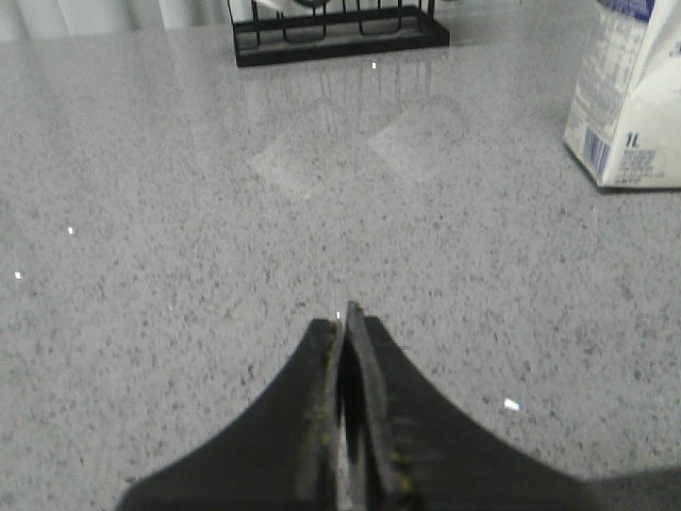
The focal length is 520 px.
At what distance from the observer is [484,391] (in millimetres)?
202

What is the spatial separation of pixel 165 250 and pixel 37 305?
6.5 cm

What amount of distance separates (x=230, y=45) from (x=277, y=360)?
0.474m

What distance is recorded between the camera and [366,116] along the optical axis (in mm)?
419

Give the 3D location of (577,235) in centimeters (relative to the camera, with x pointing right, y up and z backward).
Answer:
(12.5, -0.2, -27.8)

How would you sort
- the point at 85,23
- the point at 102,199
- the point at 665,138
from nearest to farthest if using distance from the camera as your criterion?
the point at 665,138 → the point at 102,199 → the point at 85,23

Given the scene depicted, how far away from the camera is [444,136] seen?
1.252ft

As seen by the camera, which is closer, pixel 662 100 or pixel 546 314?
pixel 546 314

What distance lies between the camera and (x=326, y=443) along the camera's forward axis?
0.071 m

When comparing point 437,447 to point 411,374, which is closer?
point 437,447

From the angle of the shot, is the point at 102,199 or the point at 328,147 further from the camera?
the point at 328,147

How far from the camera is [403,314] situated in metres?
0.238

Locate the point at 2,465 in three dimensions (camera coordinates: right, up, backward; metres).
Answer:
(-0.122, -0.084, -0.188)

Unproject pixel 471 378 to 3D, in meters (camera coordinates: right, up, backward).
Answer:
(0.052, -0.058, -0.208)

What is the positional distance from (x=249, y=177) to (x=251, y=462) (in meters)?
0.297

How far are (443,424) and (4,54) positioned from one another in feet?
2.359

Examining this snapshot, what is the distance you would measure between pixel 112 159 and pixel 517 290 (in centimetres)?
29.4

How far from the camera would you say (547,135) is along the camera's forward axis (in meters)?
0.375

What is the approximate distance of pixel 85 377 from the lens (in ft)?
0.718

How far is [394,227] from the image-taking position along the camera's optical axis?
0.293 meters

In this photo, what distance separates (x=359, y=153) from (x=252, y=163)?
75mm

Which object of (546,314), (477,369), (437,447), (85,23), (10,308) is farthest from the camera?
(85,23)

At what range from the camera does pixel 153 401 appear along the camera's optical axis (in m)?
0.207
